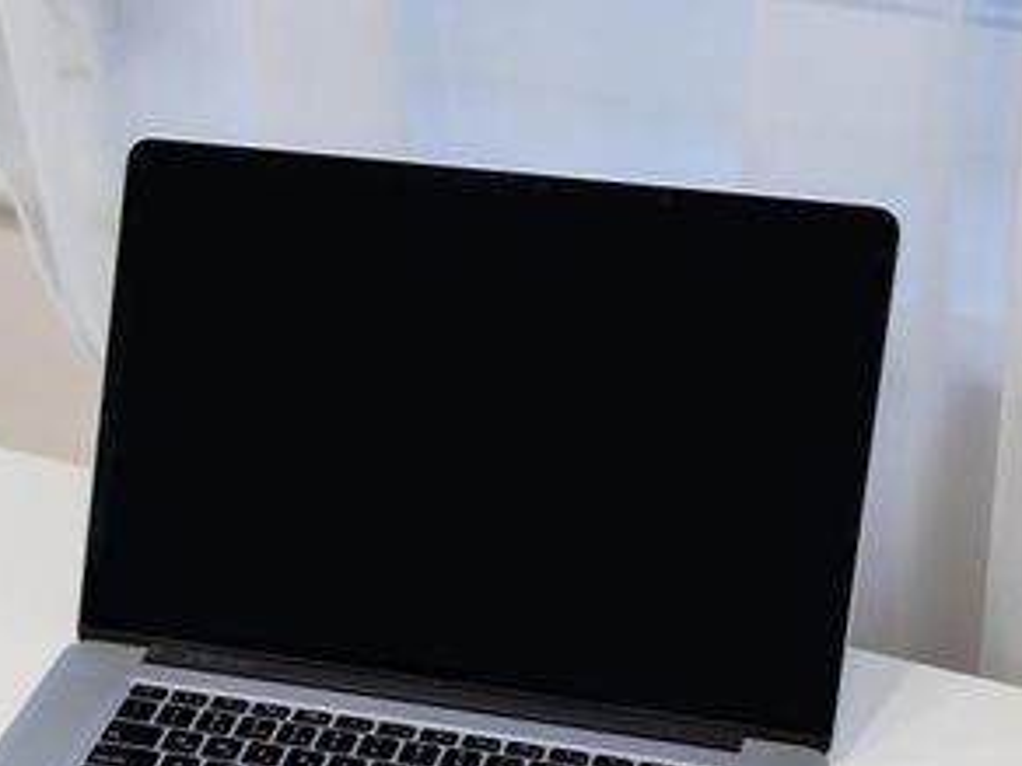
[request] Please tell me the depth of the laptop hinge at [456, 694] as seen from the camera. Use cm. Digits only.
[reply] 164.0
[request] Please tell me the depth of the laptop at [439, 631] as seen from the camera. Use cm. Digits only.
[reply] 164.3
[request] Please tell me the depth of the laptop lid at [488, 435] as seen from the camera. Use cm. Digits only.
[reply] 163.1
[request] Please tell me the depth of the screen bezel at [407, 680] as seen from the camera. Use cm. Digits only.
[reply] 164.7
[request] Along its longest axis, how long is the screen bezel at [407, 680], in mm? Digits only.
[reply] 341
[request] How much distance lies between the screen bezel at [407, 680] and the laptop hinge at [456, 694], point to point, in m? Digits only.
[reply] 0.023
